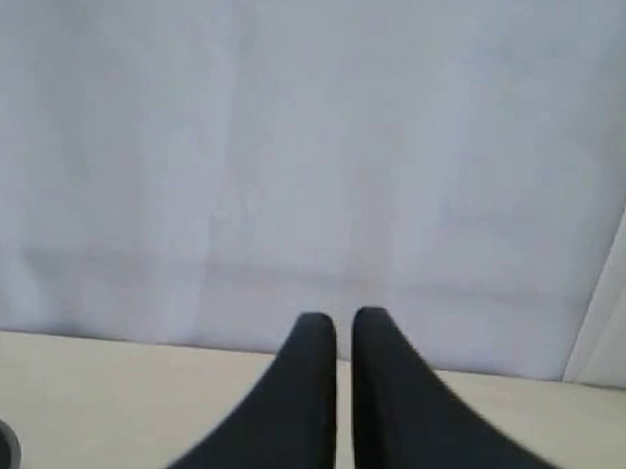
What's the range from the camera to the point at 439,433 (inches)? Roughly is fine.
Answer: 3 in
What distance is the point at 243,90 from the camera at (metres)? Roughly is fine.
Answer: 0.73 m
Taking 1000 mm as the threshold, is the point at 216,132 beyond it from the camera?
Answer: no
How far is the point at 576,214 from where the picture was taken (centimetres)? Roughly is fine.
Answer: 78 cm
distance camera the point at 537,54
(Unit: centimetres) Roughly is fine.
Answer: 71 cm
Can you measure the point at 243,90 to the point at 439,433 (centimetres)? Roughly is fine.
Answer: 68 cm
